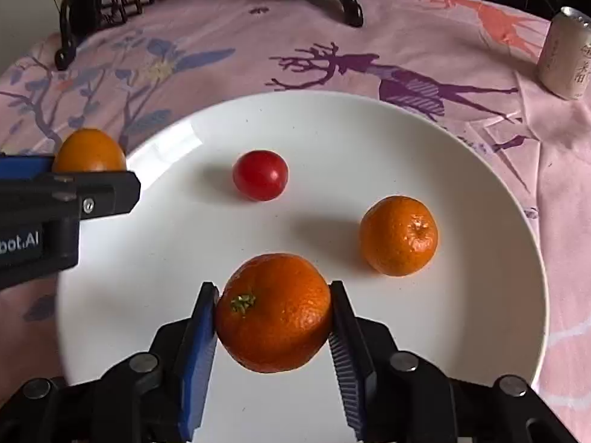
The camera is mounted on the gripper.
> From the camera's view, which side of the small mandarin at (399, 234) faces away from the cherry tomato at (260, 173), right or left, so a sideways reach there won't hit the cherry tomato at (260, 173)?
right
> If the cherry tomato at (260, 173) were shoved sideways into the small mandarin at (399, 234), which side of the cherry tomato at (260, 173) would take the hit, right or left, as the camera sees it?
right
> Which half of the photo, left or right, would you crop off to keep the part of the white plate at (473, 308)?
left
